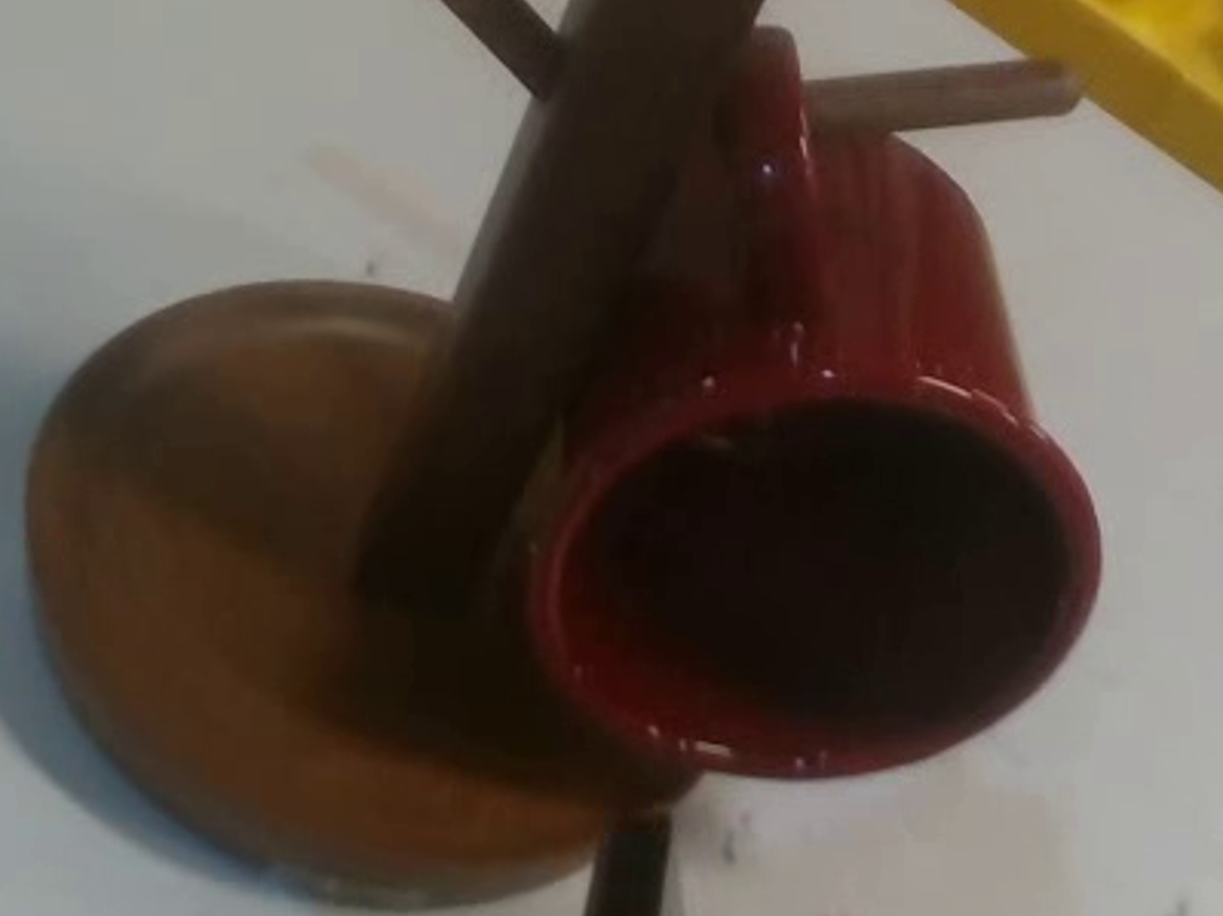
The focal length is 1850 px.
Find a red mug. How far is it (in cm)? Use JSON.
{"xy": [816, 556], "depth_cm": 38.1}
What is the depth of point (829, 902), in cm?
38.1
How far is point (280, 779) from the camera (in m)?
0.33
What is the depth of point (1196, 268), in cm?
60.7
